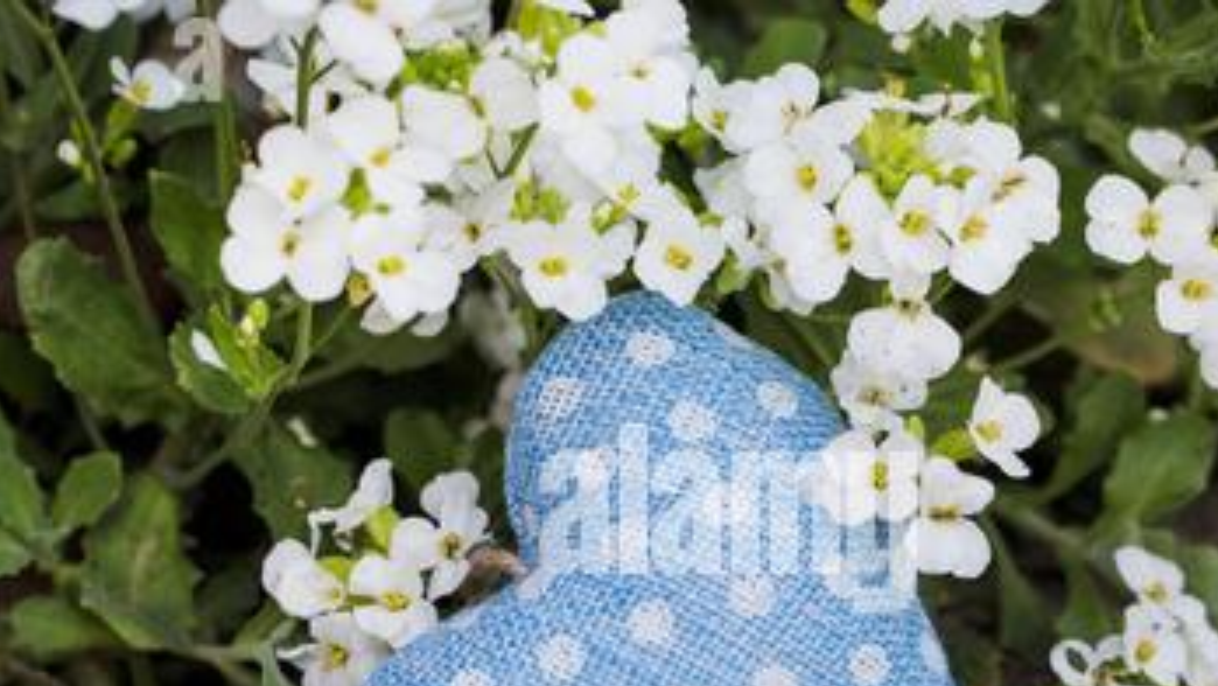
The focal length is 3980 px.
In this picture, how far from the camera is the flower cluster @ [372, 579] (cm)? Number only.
50.9

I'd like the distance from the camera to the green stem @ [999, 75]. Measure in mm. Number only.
518

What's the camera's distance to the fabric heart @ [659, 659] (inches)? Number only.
19.6

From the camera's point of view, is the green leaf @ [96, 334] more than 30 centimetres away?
yes

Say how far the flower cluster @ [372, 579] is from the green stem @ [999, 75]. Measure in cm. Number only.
10.4

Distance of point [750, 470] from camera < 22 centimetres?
no

